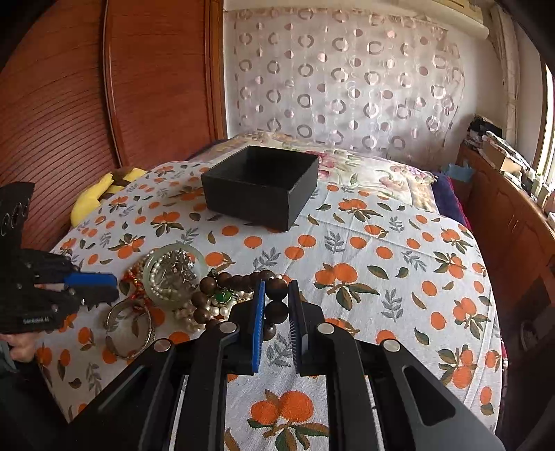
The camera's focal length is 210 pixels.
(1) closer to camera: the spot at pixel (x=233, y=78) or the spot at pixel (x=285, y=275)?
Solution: spot at pixel (x=285, y=275)
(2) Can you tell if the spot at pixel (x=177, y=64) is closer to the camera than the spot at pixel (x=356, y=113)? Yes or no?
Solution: Yes
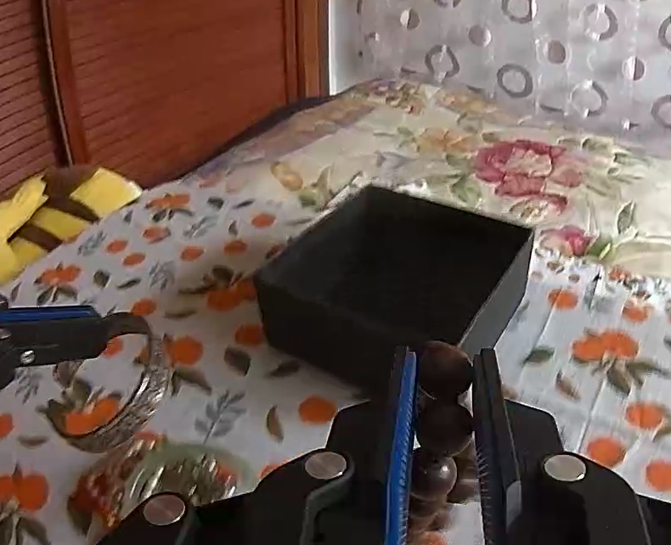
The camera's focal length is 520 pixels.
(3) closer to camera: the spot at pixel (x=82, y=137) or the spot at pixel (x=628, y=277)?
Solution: spot at pixel (x=628, y=277)
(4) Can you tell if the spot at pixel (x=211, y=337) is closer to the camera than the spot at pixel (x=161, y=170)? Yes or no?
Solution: Yes
